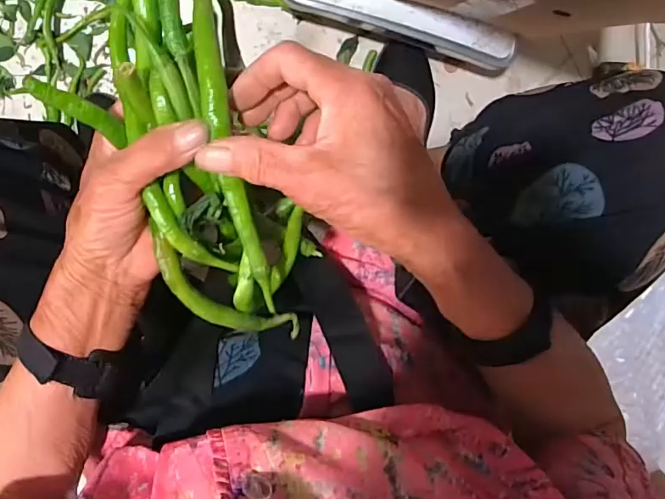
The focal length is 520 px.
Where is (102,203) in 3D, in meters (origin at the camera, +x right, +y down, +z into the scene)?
(-0.119, -0.024, 0.253)

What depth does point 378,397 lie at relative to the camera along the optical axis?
31.8cm

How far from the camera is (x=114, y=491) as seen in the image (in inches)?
10.03

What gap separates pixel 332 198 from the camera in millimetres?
231

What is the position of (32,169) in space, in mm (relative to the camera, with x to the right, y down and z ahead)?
(-202, -55, 311)

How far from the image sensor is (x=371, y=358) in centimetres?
33.7

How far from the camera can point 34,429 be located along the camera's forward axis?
0.278m

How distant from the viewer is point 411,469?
0.242 m

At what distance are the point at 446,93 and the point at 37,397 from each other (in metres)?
0.594

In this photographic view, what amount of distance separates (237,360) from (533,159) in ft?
0.844

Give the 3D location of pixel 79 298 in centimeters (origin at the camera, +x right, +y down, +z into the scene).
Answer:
(-14.8, 3.1, 28.3)

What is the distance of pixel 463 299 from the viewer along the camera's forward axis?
0.834 feet

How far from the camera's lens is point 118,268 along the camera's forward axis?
0.284 meters

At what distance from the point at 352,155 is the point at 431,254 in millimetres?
58

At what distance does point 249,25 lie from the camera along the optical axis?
60.9cm
